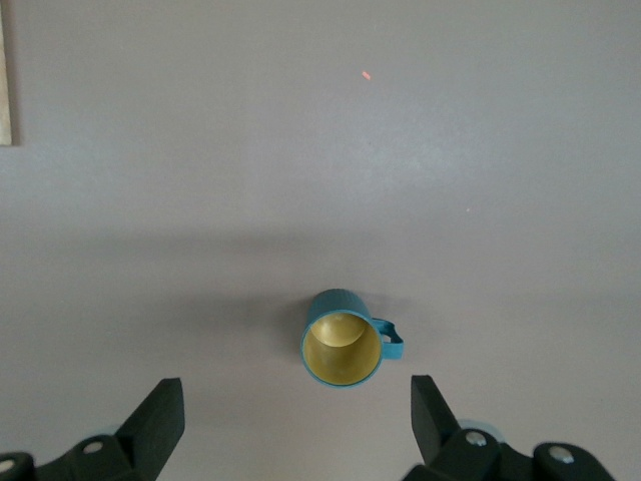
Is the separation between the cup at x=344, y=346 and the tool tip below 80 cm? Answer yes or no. yes
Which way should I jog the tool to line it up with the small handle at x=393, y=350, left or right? right
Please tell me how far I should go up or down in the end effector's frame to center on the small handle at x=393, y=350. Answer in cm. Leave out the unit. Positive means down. 8.1
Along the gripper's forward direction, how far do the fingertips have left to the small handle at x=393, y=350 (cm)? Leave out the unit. 23.2
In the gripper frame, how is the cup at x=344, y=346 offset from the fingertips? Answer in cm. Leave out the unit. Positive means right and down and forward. (3.9, 10.4, 30.3)
